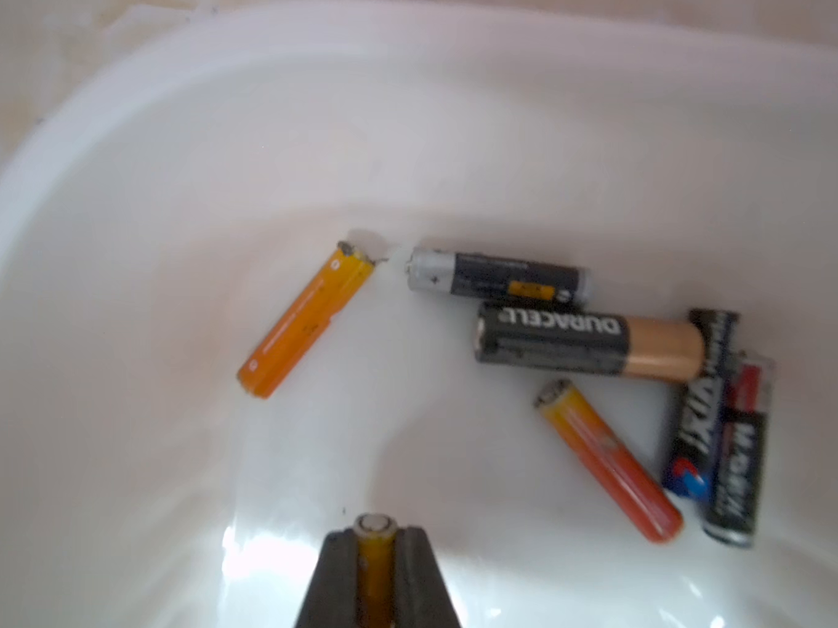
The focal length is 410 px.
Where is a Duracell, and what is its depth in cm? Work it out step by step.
Location: (529, 338)
Opposite edges: (476, 331), (703, 354)
Span in pixels = sqrt((703 - 476)^2 + (354 - 331)^2) = 228 px
Actual span: about 5.1 cm
Distance = focal length * actual span / span in pixels = 410 * 5.1 / 228 = 9.2 cm
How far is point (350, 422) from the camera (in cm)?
11.1
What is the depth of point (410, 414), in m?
0.109
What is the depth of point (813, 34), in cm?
10.0
